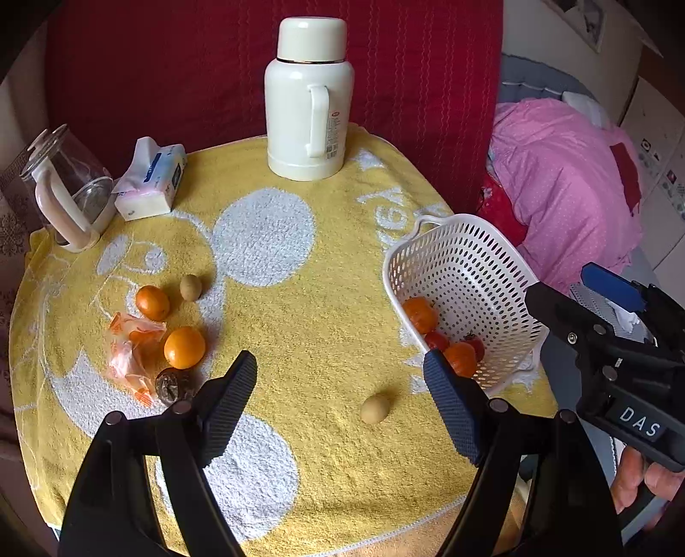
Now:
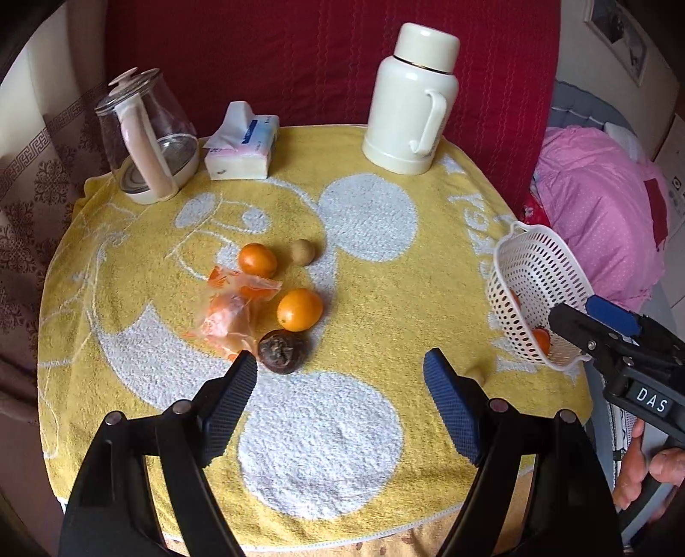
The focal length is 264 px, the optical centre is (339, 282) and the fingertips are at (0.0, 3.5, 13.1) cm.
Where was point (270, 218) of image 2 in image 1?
[167, 255]
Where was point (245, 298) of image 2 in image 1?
[133, 342]
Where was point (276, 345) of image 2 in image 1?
[164, 383]
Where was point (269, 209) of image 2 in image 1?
[167, 245]
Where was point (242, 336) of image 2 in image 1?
[138, 376]
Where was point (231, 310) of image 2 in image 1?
[124, 354]
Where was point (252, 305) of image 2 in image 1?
[143, 347]
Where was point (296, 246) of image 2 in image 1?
[183, 282]
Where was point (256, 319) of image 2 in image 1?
[155, 359]
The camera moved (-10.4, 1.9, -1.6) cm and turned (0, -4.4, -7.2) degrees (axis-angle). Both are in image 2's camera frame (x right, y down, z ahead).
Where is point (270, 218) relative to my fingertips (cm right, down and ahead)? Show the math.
In image 1: (167, 255)
Lens distortion: too large to triangulate
Depth ≈ 31.0 cm
Right of the camera ≈ -8.5 cm
Down from the camera ≈ -7.9 cm
From the fingertips = (right, down, depth) − fingertips = (-8.5, -7.9, 31.0) − (0.0, 3.5, 13.1) = (-8.5, -11.4, 17.9) cm
Between the fingers? no
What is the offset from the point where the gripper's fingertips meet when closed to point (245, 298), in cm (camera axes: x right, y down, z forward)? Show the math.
In image 1: (133, 342)
Lens distortion: too large to triangulate
Depth ≈ 21.8 cm
Right of the camera ≈ -8.2 cm
Down from the camera ≈ 1.4 cm
From the fingertips = (right, down, depth) − fingertips = (-8.2, 1.4, 21.8) − (0.0, 3.5, 13.1) = (-8.2, -2.1, 8.7) cm
Between the fingers? no
